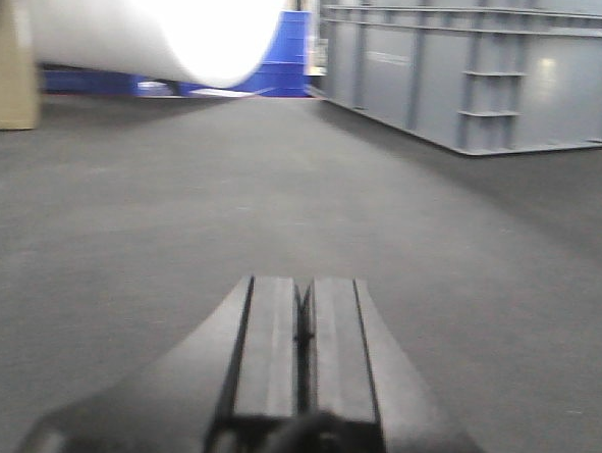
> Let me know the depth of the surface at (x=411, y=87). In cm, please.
about 91.8 cm
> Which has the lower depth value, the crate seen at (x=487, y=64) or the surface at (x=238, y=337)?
the surface at (x=238, y=337)
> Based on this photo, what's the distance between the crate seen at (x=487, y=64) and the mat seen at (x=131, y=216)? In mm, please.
about 576 mm
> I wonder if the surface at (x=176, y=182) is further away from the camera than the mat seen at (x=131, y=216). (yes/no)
yes
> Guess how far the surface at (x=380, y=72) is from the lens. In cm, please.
about 101.1 cm
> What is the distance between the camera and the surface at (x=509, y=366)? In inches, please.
about 13.7 in
